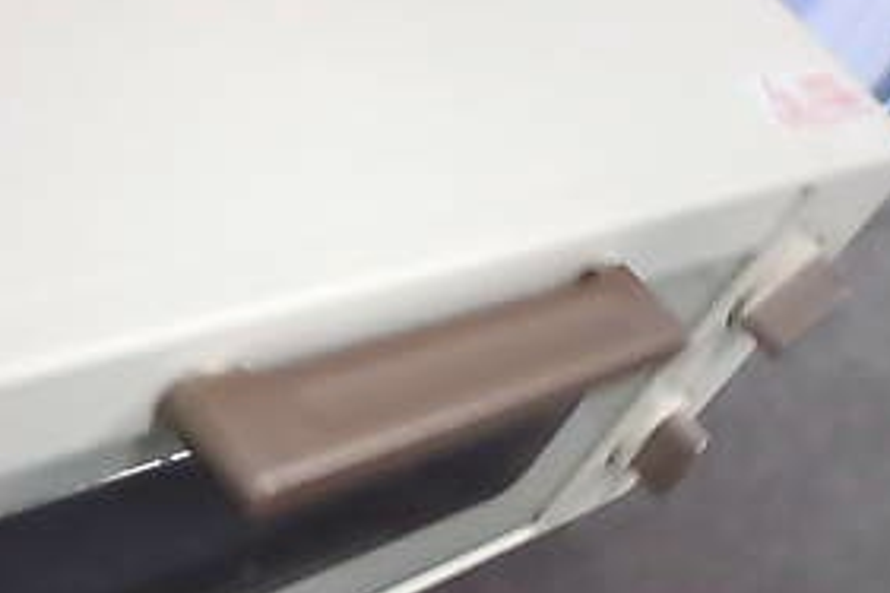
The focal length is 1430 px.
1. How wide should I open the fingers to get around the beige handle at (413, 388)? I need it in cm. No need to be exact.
About 3 cm, judging by the image.
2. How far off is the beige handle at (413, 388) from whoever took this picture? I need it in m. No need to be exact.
Its depth is about 0.28 m.
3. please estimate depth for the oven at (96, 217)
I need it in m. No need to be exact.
The camera is 0.25 m from the oven at (96, 217).
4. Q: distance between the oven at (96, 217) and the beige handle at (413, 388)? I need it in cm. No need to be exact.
The distance is about 7 cm.
